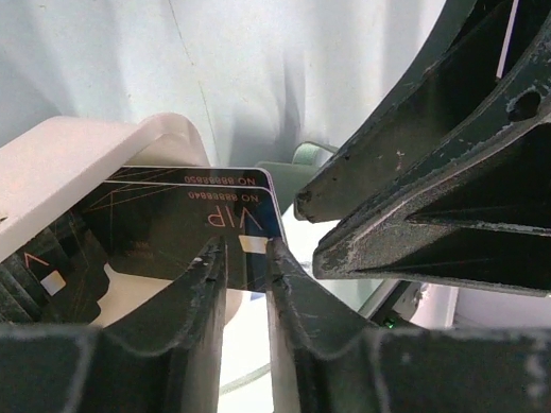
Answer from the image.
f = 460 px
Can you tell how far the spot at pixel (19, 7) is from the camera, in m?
0.144 m.

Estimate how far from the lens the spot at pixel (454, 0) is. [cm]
16.4 cm.

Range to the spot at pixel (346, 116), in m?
0.337 m.

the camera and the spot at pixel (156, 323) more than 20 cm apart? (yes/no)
No.

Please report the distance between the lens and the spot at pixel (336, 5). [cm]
28.8 cm.

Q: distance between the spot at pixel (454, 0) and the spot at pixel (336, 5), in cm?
13.8 cm.

